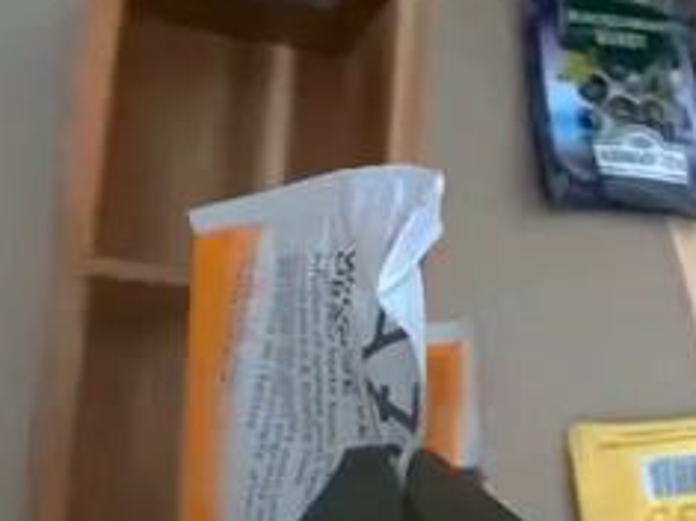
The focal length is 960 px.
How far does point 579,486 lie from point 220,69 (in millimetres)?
150

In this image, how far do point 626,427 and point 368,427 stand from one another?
0.173m

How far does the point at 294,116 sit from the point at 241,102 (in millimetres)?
15

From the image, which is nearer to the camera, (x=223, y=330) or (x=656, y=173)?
(x=223, y=330)

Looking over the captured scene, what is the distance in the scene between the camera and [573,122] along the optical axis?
11.42 inches

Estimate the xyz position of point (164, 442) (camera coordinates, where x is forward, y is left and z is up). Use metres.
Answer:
(0.229, 0.045, -0.044)

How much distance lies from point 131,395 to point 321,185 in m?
0.113

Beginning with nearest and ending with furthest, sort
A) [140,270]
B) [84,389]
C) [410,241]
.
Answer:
[410,241] < [140,270] < [84,389]

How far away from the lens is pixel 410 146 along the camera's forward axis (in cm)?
22.2

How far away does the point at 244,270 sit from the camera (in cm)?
14.7

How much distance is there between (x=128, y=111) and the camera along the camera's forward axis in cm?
24.5

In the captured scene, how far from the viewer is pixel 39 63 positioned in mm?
249

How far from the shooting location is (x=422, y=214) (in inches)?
4.91

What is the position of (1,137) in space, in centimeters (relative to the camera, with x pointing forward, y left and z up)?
(24.2, 8.8, 3.1)

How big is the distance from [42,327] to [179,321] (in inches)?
1.33

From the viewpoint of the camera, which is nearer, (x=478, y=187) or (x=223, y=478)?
(x=223, y=478)

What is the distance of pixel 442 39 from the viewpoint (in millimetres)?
290

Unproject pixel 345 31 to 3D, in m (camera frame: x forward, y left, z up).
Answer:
(0.249, 0.001, 0.058)

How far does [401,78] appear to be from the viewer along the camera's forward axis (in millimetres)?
225

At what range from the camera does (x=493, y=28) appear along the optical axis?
0.971 ft

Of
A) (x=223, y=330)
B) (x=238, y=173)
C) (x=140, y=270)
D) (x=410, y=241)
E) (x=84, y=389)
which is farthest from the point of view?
(x=238, y=173)

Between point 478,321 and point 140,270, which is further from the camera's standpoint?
point 478,321

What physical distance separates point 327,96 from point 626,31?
0.106m
